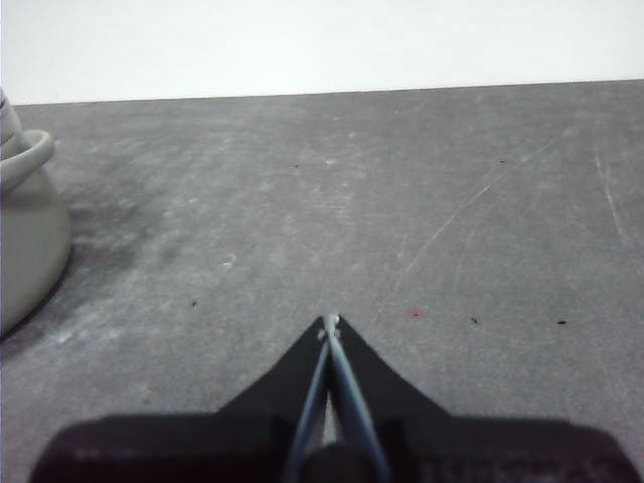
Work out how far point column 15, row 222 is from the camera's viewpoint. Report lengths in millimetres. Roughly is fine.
291 mm.
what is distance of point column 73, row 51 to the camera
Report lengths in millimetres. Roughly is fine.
768 mm.
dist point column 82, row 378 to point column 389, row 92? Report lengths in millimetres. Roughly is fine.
605 mm.
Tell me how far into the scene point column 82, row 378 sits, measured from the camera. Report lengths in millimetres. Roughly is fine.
279 mm.
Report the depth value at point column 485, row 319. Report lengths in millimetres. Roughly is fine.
293 mm.
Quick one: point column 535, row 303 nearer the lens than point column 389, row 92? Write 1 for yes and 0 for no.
1
